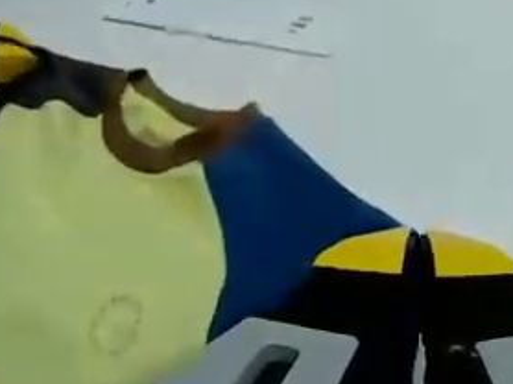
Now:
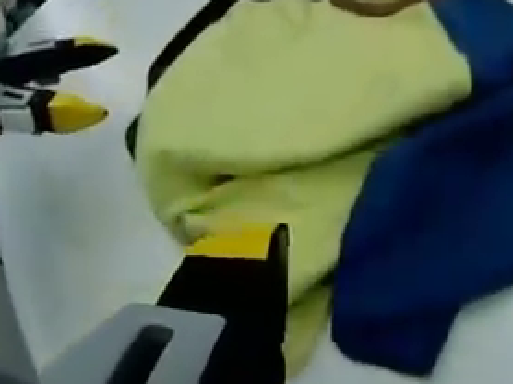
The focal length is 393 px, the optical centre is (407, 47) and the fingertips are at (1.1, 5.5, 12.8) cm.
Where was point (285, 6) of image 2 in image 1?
[51, 121]
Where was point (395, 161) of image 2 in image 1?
out of view
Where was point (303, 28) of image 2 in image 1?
[65, 163]
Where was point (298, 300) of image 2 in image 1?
out of view
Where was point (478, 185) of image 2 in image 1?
out of view
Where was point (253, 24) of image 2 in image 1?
[14, 145]
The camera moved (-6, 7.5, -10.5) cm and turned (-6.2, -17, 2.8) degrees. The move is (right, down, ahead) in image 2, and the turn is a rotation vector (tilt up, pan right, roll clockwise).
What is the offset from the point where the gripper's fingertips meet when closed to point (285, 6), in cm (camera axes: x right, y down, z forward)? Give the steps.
Match in image 1: (51, 121)
Lens distortion: too large to triangulate
Depth: about 34.7 cm
Right of the camera: about -11.3 cm
Down from the camera: about -3.8 cm
Offset = (right, down, depth) - fingertips = (-11.3, -3.8, 34.7) - (1.1, 5.5, 12.8) = (-12.4, -9.3, 21.9) cm
Between the fingers? no
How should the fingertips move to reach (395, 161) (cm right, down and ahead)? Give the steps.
Match in image 1: out of view, so can't triangulate
Depth: about 18.3 cm
Right of the camera = (x - centre x) * depth / focal length = (395 - 407) * 18.3 / 393 = -0.6 cm
Down from the camera = (y - centre y) * depth / focal length = (161 - 47) * 18.3 / 393 = 5.3 cm
Offset = (right, down, depth) - fingertips = (-0.6, 5.3, 18.3) - (1.1, 5.5, 12.8) = (-1.7, -0.2, 5.5) cm
Between the fingers? no
